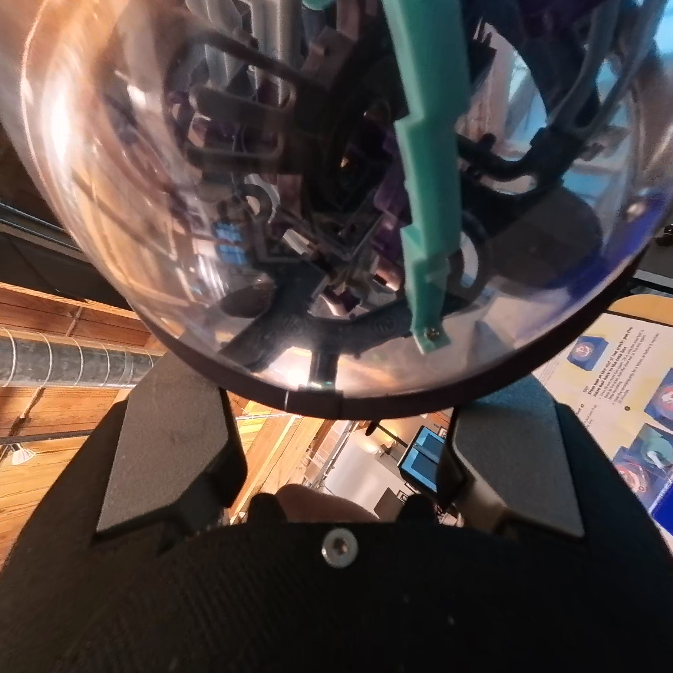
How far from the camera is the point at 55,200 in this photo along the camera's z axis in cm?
7.0

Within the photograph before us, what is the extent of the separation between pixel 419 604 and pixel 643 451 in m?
0.561

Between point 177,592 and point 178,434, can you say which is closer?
point 177,592

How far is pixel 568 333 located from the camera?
0.070 meters

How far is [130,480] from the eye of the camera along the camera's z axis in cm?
6.5

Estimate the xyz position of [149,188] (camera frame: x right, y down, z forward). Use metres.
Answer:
(-0.039, -0.031, 0.064)

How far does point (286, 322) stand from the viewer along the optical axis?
0.075m

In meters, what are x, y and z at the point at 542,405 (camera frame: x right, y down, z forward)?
(0.057, 0.019, 0.080)

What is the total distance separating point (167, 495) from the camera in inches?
2.42

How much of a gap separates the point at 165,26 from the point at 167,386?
0.080 m

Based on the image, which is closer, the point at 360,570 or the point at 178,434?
the point at 360,570

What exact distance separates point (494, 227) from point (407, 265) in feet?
0.062

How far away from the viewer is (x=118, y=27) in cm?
5.5

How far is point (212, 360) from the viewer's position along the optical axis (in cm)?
7.9

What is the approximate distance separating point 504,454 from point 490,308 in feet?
0.111

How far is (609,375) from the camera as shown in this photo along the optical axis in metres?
0.457

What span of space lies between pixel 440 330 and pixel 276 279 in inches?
1.58

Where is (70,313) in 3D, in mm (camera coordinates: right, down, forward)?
(-1789, -152, 2076)

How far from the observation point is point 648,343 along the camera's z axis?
43.6 cm

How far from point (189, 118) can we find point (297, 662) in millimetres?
88
